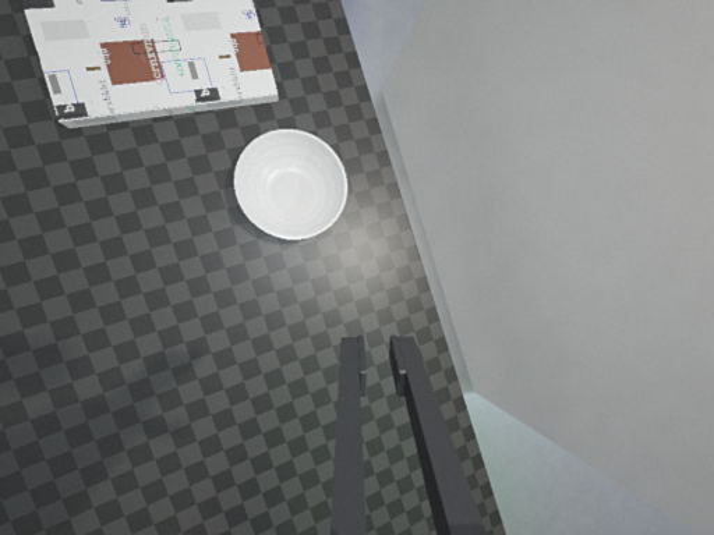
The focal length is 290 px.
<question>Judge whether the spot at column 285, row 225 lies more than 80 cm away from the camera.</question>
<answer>No</answer>
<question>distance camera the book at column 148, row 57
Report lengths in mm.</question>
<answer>It's roughly 354 mm from the lens.</answer>
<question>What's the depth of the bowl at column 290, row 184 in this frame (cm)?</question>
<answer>The depth is 40.3 cm.</answer>
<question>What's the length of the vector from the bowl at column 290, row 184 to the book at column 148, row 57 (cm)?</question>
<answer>It comes to 21.8 cm.</answer>
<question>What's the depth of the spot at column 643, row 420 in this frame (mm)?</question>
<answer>It's roughly 571 mm from the lens.</answer>
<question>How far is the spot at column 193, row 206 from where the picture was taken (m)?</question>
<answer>The depth is 0.378 m.</answer>
